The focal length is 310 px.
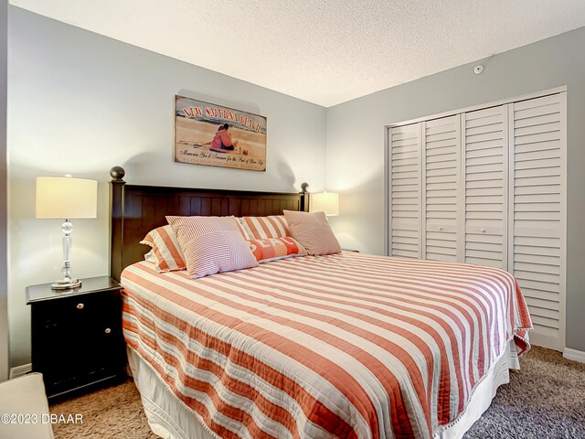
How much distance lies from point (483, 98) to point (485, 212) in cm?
103

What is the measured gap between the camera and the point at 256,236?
2689 mm

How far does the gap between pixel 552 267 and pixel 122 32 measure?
3.81 m

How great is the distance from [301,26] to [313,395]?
2398 mm

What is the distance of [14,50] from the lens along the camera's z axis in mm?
2033

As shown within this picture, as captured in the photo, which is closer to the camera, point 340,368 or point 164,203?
point 340,368

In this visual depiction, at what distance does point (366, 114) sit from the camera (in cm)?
366

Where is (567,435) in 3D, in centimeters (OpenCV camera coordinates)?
(135, 106, 153)

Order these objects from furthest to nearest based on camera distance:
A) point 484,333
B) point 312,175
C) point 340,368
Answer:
1. point 312,175
2. point 484,333
3. point 340,368

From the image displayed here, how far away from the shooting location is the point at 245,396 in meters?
1.00

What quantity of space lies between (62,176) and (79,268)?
0.67 m

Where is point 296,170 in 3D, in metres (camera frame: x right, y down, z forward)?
(0.05, -0.59, 3.77)

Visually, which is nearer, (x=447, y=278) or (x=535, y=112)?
(x=447, y=278)

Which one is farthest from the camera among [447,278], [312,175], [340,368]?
[312,175]

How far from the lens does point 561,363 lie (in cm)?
227

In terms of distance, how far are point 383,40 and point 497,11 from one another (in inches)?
30.1

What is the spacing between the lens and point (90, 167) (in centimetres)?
232

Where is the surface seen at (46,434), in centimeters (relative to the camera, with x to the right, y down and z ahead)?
(-78, 68, 99)

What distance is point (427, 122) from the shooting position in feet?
10.7

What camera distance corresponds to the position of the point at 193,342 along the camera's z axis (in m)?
1.25

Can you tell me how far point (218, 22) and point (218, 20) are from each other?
0.02 m

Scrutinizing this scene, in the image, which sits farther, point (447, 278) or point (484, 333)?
point (447, 278)

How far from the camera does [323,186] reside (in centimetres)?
410
